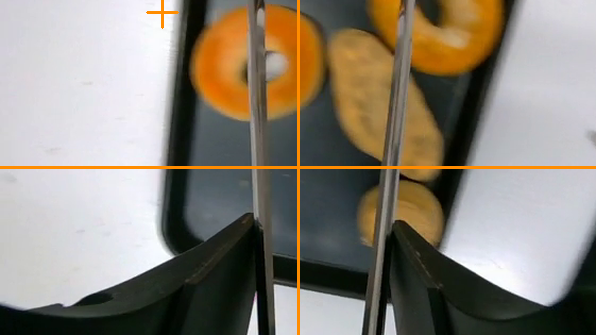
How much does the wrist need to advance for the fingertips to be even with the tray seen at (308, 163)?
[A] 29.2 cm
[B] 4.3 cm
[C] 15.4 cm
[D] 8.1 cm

[C] 15.4 cm

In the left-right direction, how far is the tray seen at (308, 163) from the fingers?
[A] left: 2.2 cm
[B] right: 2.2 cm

[A] left: 2.2 cm

